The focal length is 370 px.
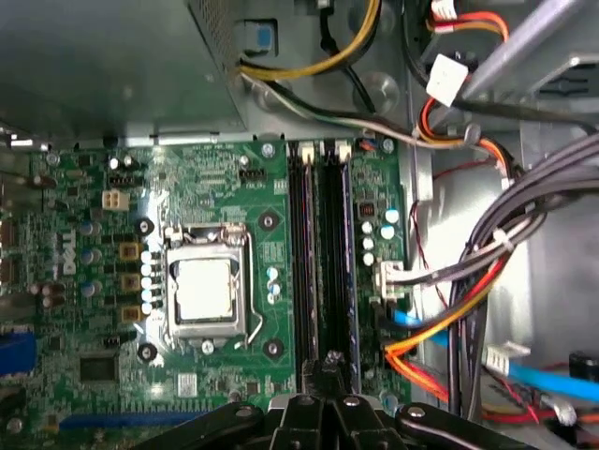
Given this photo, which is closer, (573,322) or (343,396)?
(343,396)

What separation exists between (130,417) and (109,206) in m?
0.123

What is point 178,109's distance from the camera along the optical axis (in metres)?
0.196

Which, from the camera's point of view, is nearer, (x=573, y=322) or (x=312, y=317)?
(x=312, y=317)

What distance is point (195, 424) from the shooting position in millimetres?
91

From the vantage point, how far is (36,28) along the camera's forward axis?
0.398 feet

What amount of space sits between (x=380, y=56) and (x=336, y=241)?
0.126 m

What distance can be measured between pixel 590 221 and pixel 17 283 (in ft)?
1.196

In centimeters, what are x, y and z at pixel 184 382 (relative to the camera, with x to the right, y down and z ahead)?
(-6.7, 9.0, 21.9)

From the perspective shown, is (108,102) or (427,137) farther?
(427,137)

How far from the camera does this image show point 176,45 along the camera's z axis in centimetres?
13.5

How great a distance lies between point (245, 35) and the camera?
0.240 m

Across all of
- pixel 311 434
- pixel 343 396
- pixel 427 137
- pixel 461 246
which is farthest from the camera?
pixel 461 246

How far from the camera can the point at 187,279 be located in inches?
8.53

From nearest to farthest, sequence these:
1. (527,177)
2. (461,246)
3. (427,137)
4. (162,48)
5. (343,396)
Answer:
(343,396) → (162,48) → (527,177) → (427,137) → (461,246)

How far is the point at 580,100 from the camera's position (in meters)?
0.184

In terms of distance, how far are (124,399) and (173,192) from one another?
127 millimetres

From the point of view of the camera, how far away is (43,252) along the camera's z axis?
0.735 ft

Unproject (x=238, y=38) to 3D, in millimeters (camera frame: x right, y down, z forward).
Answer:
(-35, -111, 214)

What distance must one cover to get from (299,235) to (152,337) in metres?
0.106

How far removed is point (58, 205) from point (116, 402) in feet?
0.403

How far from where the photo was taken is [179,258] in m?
0.218

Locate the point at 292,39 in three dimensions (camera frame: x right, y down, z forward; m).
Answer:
(-0.004, -0.124, 0.241)
